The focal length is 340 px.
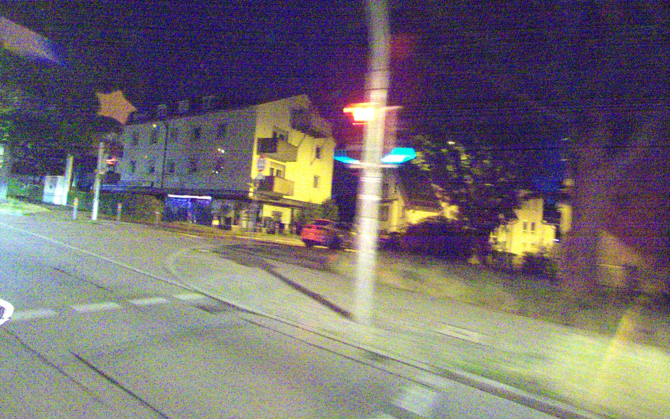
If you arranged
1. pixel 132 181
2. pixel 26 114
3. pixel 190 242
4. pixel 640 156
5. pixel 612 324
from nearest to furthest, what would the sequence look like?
pixel 612 324, pixel 640 156, pixel 190 242, pixel 26 114, pixel 132 181

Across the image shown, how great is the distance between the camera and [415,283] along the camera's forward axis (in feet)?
28.1

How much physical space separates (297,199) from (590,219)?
77.8ft

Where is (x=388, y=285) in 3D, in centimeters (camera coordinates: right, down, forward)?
(122, 152, 813)

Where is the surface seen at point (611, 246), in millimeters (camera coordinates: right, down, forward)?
(13311, 1271, 16660)

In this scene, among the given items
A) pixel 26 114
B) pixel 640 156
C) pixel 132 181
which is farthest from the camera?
pixel 132 181

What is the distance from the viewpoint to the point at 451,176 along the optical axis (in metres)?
19.3

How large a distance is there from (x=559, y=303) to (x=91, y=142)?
20.0 m

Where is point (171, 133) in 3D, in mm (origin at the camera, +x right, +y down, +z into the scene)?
(-14792, -7313, 30823)

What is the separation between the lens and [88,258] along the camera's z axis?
302 inches

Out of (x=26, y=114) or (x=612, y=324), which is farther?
(x=26, y=114)

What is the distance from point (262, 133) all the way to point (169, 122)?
35.8 ft

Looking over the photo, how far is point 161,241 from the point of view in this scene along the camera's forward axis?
11.4m

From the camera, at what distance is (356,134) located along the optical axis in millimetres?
5111

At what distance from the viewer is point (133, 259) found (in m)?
7.92

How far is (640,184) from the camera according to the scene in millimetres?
15754

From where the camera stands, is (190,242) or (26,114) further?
(26,114)

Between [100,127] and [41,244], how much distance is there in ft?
37.9

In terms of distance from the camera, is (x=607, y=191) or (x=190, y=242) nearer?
(x=607, y=191)

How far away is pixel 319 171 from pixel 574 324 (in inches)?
1084

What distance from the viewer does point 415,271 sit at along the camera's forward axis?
1010 centimetres

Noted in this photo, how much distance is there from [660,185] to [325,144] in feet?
79.2

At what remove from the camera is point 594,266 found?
26.1ft
